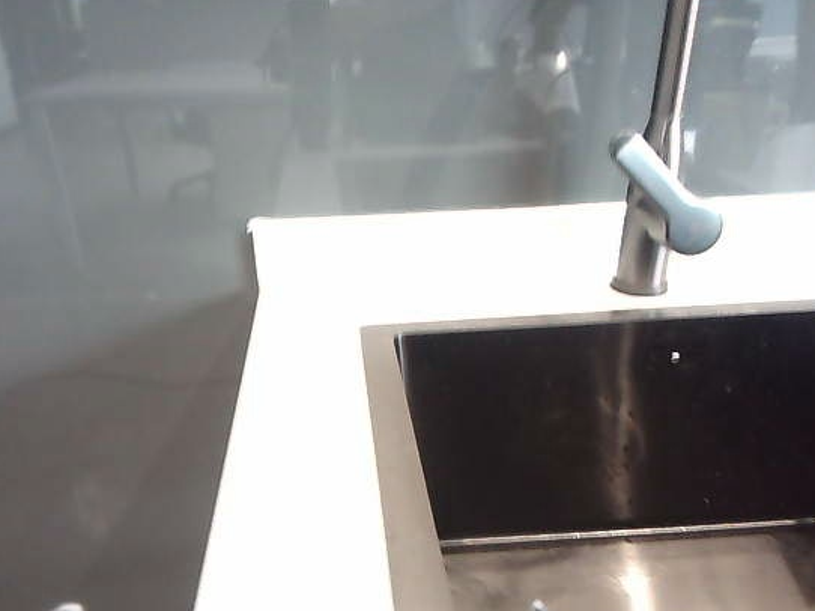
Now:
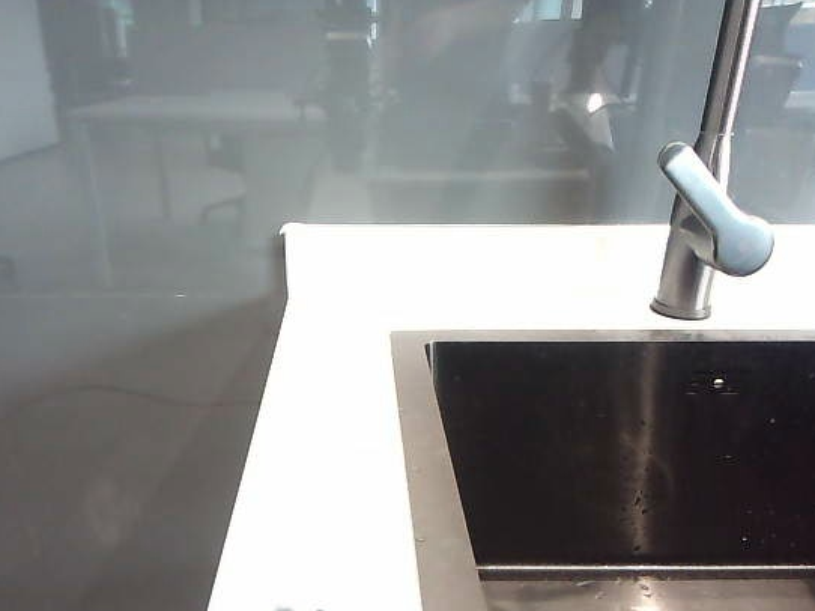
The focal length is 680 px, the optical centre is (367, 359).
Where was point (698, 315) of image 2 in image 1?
[655, 290]
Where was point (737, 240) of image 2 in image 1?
[687, 223]
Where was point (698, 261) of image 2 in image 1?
[653, 240]
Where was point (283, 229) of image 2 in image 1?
[250, 226]
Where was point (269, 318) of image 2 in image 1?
[245, 307]
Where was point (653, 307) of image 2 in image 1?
[613, 285]
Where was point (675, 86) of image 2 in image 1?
[627, 66]
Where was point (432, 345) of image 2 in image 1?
[400, 338]
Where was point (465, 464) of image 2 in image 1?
[439, 447]
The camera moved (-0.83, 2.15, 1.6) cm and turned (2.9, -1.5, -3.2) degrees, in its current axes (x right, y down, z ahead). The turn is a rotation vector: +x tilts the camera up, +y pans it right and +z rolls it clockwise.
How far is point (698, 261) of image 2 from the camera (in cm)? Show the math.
Same point in image 1: (653, 240)
Lens distortion: small
Corrected for the turn = (653, 240) rotated by (-2.9, 1.5, 3.2) degrees = (677, 291)
Disparity in y = 291 - 261 = 30 px
Pixels from centre = 291 - 359 = -68 px
Depth = (focal length · move down - pixels from centre · move ahead) / disparity = (680 · 2.15 - (-68) · 1.6) / 30 = (1462 - (-108.8)) / 30 = 1570.8 / 30 = 52.4 cm
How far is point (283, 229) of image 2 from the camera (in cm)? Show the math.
Same point in image 1: (250, 226)
Lens distortion: small
Corrected for the turn = (250, 226) rotated by (-2.9, 1.5, 3.2) degrees = (276, 256)
Disparity in y = 256 - 229 = 27 px
Pixels from centre = 256 - 359 = -103 px
Depth = (focal length · move down - pixels from centre · move ahead) / disparity = (680 · 2.15 - (-103) · 1.6) / 27 = (1462 - (-164.8)) / 27 = 1626.8 / 27 = 60.3 cm
